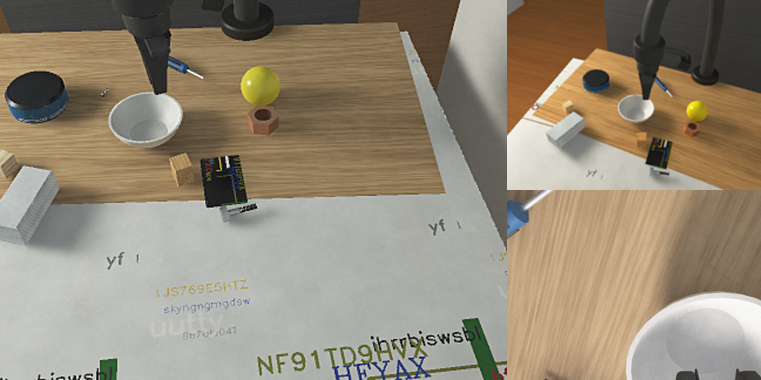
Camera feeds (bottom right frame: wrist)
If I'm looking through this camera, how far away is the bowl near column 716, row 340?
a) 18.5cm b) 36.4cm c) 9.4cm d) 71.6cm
a) 18.5cm
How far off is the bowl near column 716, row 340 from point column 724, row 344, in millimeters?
6mm
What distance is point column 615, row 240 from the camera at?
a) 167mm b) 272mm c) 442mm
a) 167mm
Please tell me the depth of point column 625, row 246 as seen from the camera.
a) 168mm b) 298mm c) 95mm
a) 168mm
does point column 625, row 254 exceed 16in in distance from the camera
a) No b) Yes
a) No
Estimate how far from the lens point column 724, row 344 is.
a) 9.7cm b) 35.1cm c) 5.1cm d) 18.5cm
d) 18.5cm
